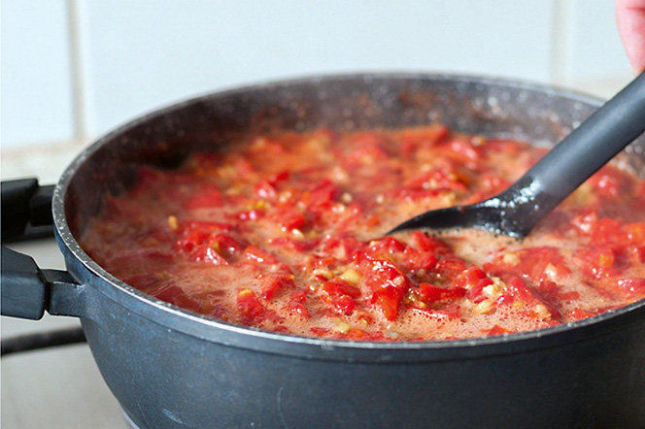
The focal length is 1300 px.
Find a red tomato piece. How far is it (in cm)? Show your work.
Position in the image: (386, 287)
Edges: (378, 260), (394, 319)
Apparent span = √((394 - 378)² + (319 - 260)²) = 61 px
Actual span ≈ 2.5 cm
Depth = focal length · actual span / apparent span = 1300 · 2.5 / 61 = 53.3 cm
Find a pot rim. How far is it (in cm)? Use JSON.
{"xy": [368, 348], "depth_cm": 44.4}
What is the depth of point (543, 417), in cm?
47.4
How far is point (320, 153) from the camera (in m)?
0.71
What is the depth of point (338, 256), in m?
0.58
